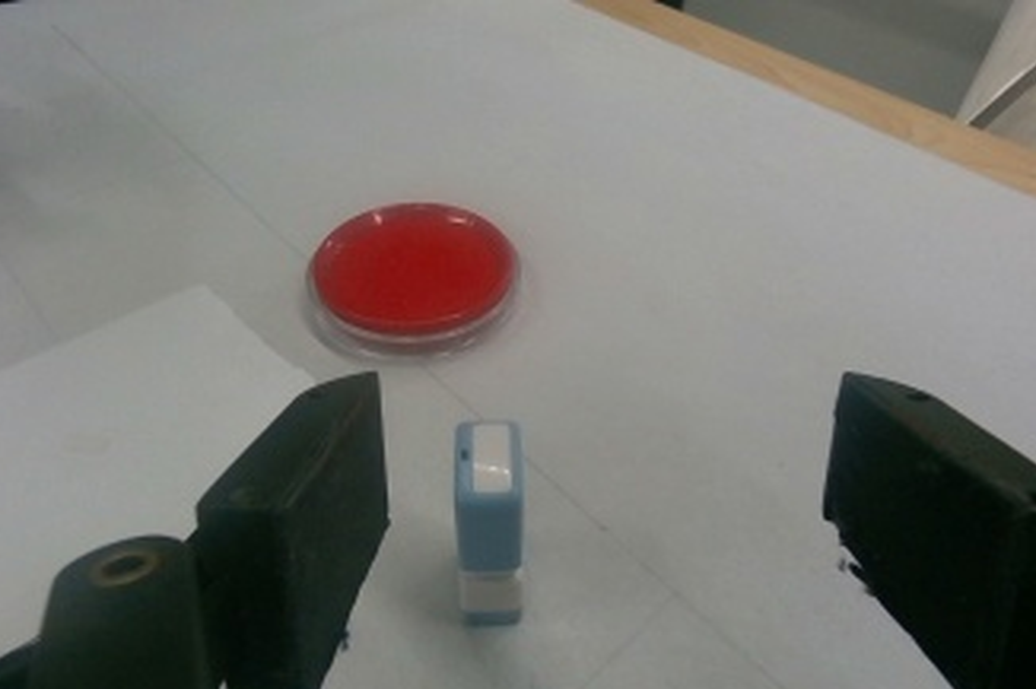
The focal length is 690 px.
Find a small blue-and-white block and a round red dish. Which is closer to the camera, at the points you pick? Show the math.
Small blue-and-white block: at (487, 519), depth ≈ 14.6 cm
Round red dish: at (417, 277), depth ≈ 26.0 cm
Compare the depths: 14.6 < 26.0
Closer: small blue-and-white block
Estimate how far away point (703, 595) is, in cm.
19.3
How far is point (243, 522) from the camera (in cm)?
6.6
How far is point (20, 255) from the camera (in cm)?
27.7
